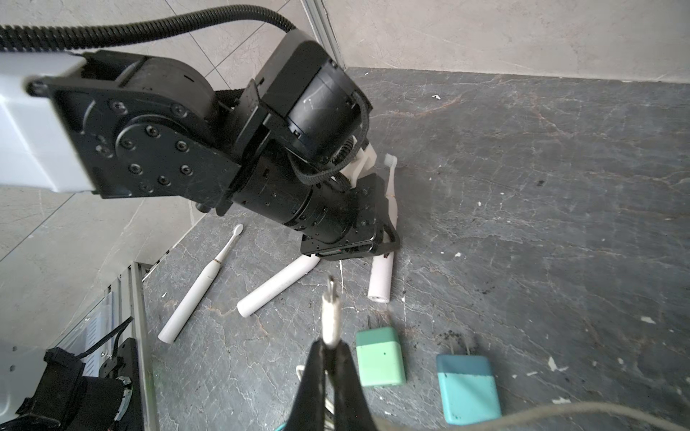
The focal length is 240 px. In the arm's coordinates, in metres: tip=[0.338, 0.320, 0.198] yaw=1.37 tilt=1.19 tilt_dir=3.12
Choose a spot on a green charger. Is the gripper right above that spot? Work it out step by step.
Green charger: pixel (379, 353)
Going straight down, the gripper lands at: (333, 353)
Error right in the image ≈ -0.021 m, ignoring height (the point only appears right of the landing spot because of the viewpoint)
Error up in the image ≈ 0.031 m
Image right, in the arm's axes = (cos(yaw), sin(yaw)) = (cos(1.37), sin(1.37)) = (0.199, 0.980)
Image up, in the arm's axes = (-sin(yaw), cos(yaw)) = (-0.980, 0.199)
Move = error right × image right + error up × image up = -0.021 × (0.199, 0.980) + 0.031 × (-0.980, 0.199) = (-0.035, -0.014) m
New position = tip + move = (0.338, 0.320) + (-0.035, -0.014) = (0.303, 0.306) m
Distance to move = √((-0.035)² + (-0.014)²) = 0.038 m
Lined up (within 0.02 m)? 0.038 ≥ 0.02, so no
